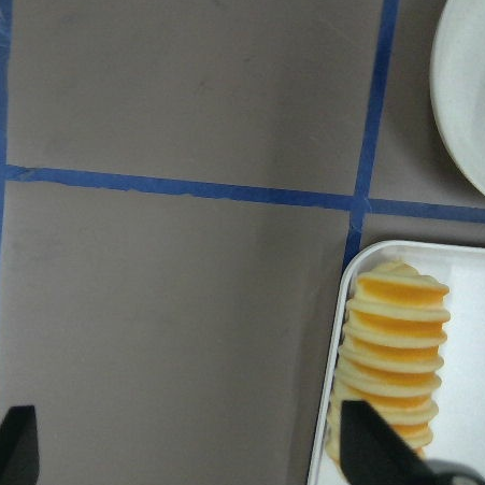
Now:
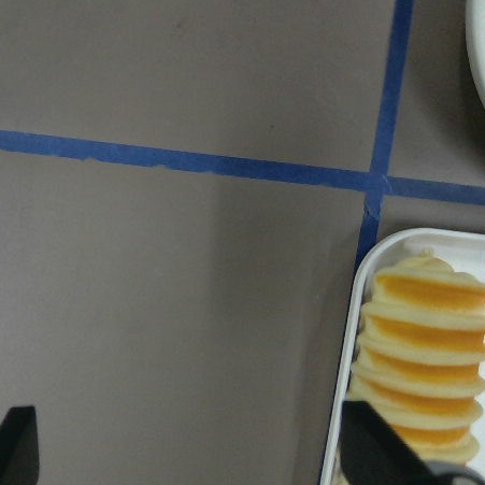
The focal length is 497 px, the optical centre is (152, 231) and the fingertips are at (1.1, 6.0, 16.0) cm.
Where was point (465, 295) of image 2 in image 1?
[425, 293]
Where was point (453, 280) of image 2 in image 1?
[416, 281]
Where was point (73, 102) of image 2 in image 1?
[119, 146]
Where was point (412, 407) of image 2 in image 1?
[384, 380]
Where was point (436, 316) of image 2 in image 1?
[403, 310]
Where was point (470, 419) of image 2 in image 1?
[431, 389]
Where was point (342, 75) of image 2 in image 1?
[332, 119]
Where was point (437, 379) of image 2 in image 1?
[404, 358]
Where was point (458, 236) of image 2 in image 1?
[423, 245]
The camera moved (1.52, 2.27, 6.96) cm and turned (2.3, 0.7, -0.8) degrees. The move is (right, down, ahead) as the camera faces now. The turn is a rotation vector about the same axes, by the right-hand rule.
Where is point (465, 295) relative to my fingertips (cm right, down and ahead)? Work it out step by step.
Same point in image 1: (425, 293)
Lens distortion: small
With the camera's turn undone = (425, 293) rotated by (-2.3, -0.7, 0.8) degrees = (418, 317)
Shift in x = 418 - 465 = -47 px
Pixels from centre = 418 - 152 = 266 px
Depth = (focal length · move right - pixels from centre · move ahead) / shift = (497 · 1.52 - 266 · 6.96) / (-47) = (755.44 - 1851.36) / (-47) = -1095.92 / (-47) = 23.3 cm
Right of the camera = (x - centre x) · depth / focal length = (465 - 152) · 23.3 / 497 = 14.7 cm
Down from the camera = (y - centre y) · depth / focal length = (295 - 231) · 23.3 / 497 = 3.0 cm
From the fingertips = (right, down, depth) - fingertips = (14.7, 3.0, 23.3) - (1.1, 6.0, 16.0) = (13.6, -3.0, 7.3) cm
If I closed now, would that point be between the fingertips? no
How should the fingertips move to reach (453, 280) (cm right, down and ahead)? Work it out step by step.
Same point in image 1: (416, 281)
Lens distortion: small
With the camera's turn undone = (416, 281) rotated by (-2.3, -0.7, 0.8) degrees = (409, 305)
Shift in x = 409 - 453 = -44 px
Pixels from centre = 409 - 152 = 257 px
Depth = (focal length · move right - pixels from centre · move ahead) / shift = (497 · 1.52 - 257 · 6.96) / (-44) = (755.44 - 1788.72) / (-44) = -1033.28 / (-44) = 23.5 cm
Right of the camera = (x - centre x) · depth / focal length = (453 - 152) · 23.5 / 497 = 14.2 cm
Down from the camera = (y - centre y) · depth / focal length = (280 - 231) · 23.5 / 497 = 2.3 cm
From the fingertips = (right, down, depth) - fingertips = (14.2, 2.3, 23.5) - (1.1, 6.0, 16.0) = (13.1, -3.7, 7.5) cm
If I closed now, would that point be between the fingertips? no
